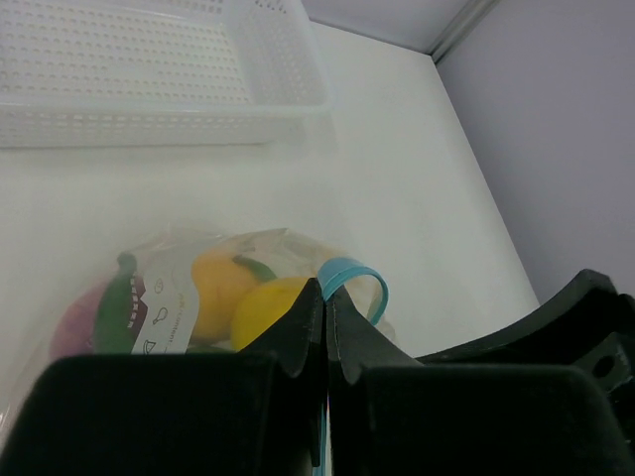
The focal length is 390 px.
> Depth reading at the spot at pixel <438, 80>?
734 mm
> How far away does the spot at pixel <34, 304> sit from the point where this was shot?
296 mm
> camera distance: the spot at pixel <521, 381> less than the spot at pixel <263, 120>? (Y/N)
Y
> What's the depth of the spot at pixel <299, 80> in this frame?
439 mm
> From the camera's viewpoint, is the spot at pixel <208, 231> closer in than the spot at pixel <315, 212>? (Y/N)
Y
